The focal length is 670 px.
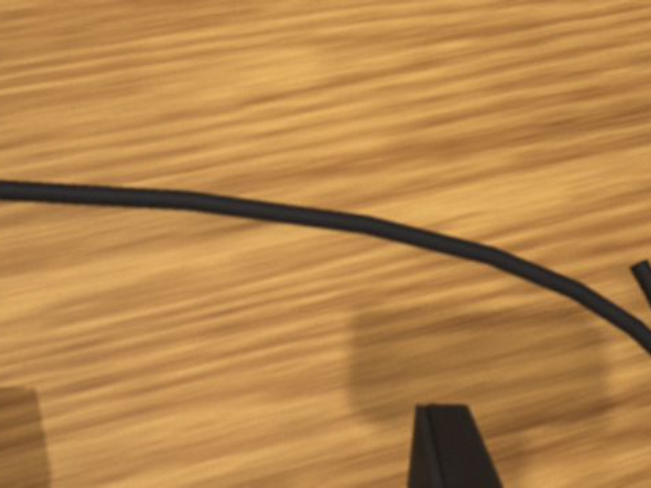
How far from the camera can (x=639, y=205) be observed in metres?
0.17

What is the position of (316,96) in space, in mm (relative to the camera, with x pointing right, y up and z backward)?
(-2, 35, -159)

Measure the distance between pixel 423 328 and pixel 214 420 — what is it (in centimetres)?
5.0

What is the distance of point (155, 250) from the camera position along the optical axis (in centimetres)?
14.5

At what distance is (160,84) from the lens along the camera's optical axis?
0.15m

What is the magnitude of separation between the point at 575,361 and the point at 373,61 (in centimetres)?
8.5

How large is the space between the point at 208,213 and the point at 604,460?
0.344 ft

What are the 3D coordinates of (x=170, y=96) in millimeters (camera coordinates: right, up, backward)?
(-36, 34, -153)

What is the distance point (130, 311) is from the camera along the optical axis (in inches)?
5.57

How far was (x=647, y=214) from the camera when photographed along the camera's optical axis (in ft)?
0.55

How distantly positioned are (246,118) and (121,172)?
31 mm

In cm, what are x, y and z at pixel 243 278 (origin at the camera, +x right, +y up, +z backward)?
(-1.8, -0.8, -14.7)

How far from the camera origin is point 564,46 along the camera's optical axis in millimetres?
173

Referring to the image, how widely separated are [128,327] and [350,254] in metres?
0.05

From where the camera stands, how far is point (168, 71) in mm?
154

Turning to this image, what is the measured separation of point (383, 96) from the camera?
162 millimetres

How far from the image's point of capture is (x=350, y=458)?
0.14m
